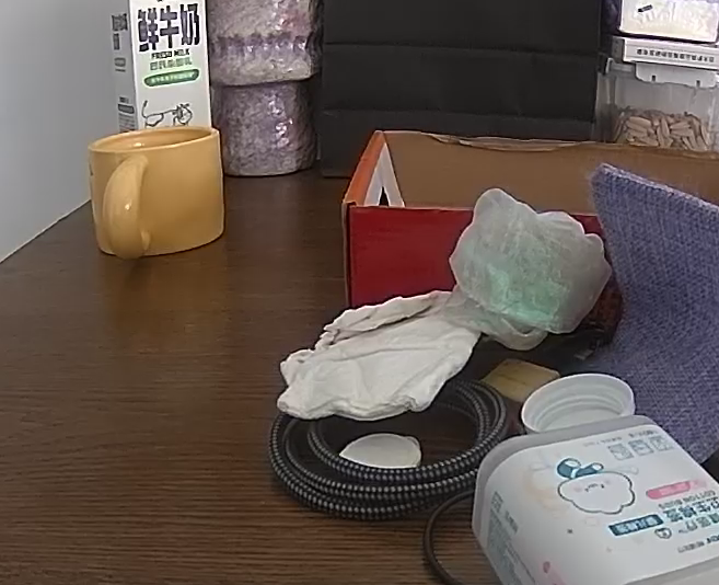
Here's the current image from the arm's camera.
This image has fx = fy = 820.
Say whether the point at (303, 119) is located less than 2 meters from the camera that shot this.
yes
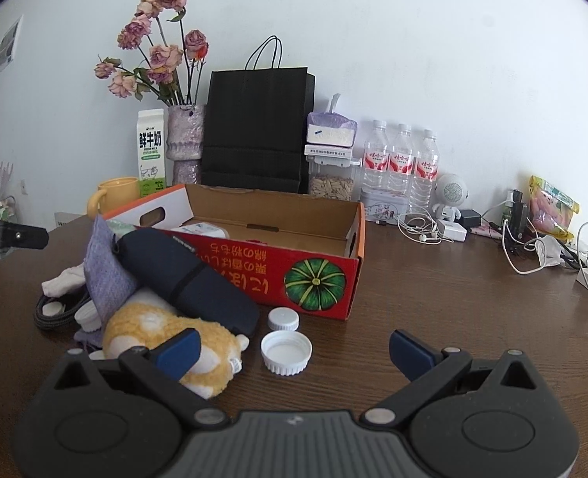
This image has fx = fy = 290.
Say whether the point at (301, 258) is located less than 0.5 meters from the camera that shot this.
yes
